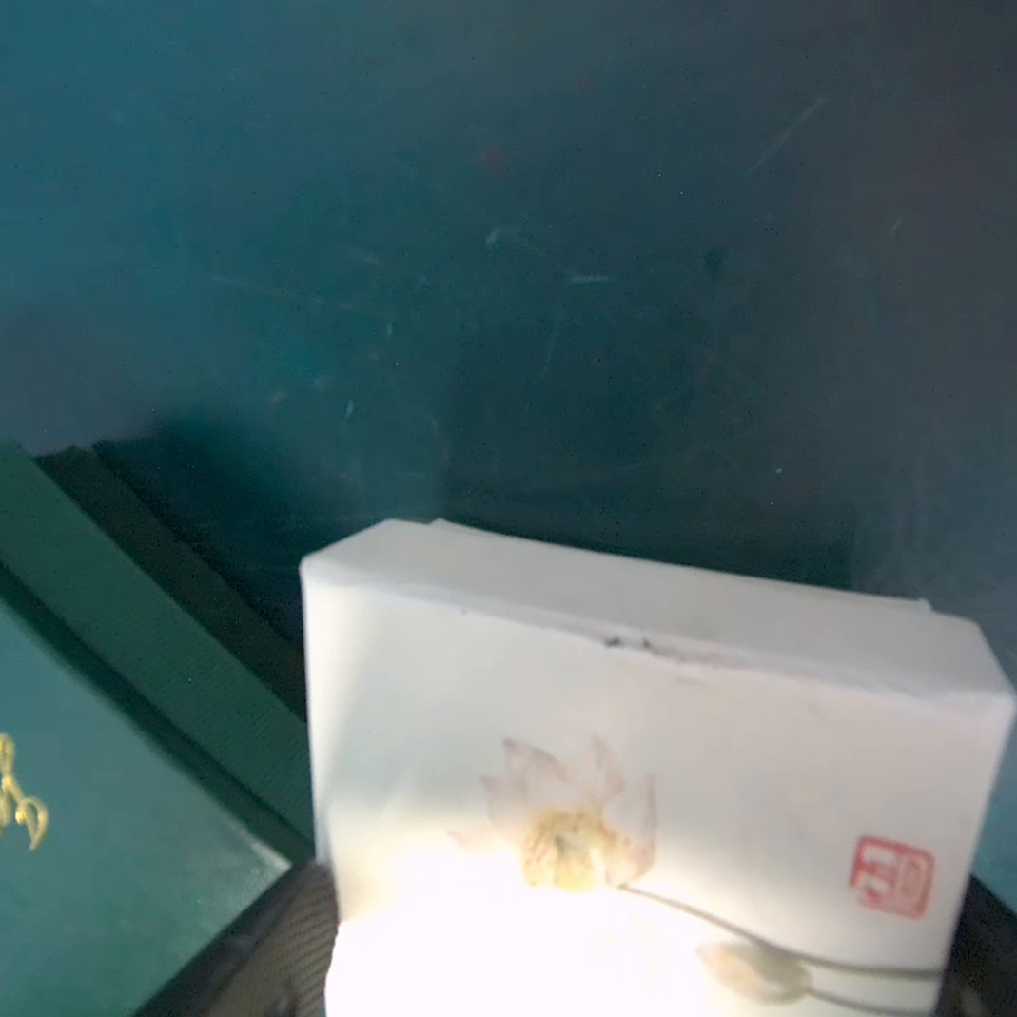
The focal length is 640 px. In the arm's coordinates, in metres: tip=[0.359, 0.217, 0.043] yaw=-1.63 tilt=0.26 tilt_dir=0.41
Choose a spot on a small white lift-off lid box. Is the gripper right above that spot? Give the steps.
Small white lift-off lid box: at (641, 792)
Where the gripper would land: (608, 916)
Gap right in the picture ≈ 0.006 m
Gap up in the picture ≈ 0.025 m
Picture right, in the arm's axes = (cos(yaw), sin(yaw)) = (cos(-1.63), sin(-1.63)) = (-0.059, -0.998)
Picture up, in the arm's axes = (-sin(yaw), cos(yaw)) = (0.998, -0.059)
Move = gap right · picture right + gap up · picture up = 0.006 · (-0.059, -0.998) + 0.025 · (0.998, -0.059) = (0.025, -0.007) m
New position = tip + move = (0.359, 0.217) + (0.025, -0.007) = (0.384, 0.210) m
Length of the move = √(0.025² + (-0.007)²) = 0.026 m
Lined up (within 0.02 m)? 0.026 ≥ 0.02, so no
